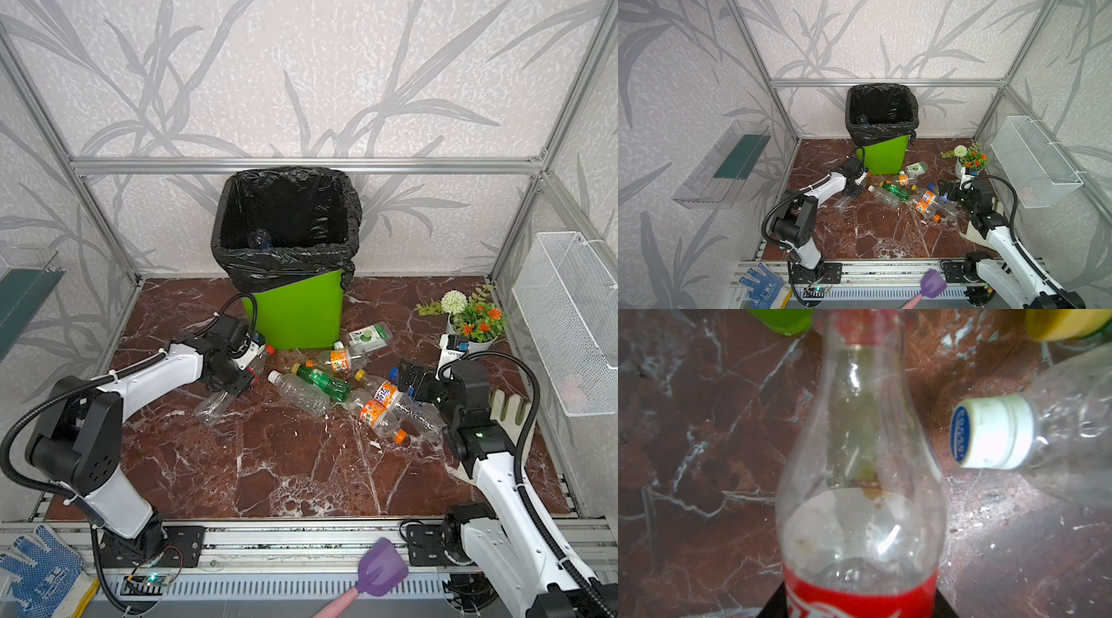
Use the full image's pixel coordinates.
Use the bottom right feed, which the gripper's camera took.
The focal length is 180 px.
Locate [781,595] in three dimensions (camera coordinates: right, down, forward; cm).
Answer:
(-3.1, 4.5, 6.6)

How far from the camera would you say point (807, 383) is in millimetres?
126

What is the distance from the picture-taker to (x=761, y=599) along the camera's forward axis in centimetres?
15.9

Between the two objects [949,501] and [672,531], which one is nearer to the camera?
[949,501]

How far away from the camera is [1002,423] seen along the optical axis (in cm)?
7.6

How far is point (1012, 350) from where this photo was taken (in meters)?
0.110

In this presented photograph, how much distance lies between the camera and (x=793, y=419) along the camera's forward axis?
131 mm

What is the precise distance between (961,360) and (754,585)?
22.6 centimetres

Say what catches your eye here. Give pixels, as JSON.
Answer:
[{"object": "clear red-labelled bottle", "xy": [860, 473]}]

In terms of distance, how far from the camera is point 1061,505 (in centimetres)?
12.0

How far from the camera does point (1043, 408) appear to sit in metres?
0.073

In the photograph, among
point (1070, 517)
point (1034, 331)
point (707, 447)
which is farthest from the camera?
point (707, 447)

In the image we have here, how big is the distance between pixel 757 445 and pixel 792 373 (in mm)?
56

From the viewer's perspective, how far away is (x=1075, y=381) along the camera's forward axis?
0.236 feet

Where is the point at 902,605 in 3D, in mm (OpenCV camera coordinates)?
(10, 37, 51)

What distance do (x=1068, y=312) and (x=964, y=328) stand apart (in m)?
0.045

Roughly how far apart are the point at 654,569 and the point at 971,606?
0.926 ft

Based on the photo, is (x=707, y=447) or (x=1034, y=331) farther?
(x=707, y=447)
